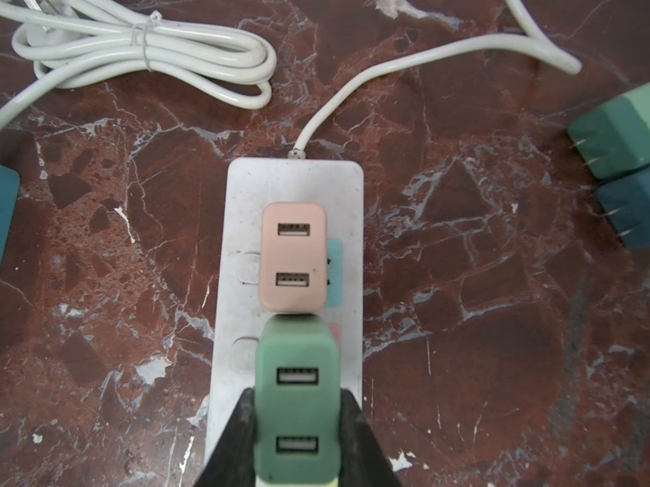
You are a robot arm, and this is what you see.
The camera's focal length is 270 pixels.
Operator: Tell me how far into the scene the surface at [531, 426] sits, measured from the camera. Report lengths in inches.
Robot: The camera sees the surface at [531, 426] at a depth of 7.0 inches.
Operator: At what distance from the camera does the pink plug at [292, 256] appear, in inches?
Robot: The pink plug at [292, 256] is at a depth of 4.1 inches.
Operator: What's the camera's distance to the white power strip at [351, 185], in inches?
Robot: Seen from the camera, the white power strip at [351, 185] lies at a depth of 6.2 inches.
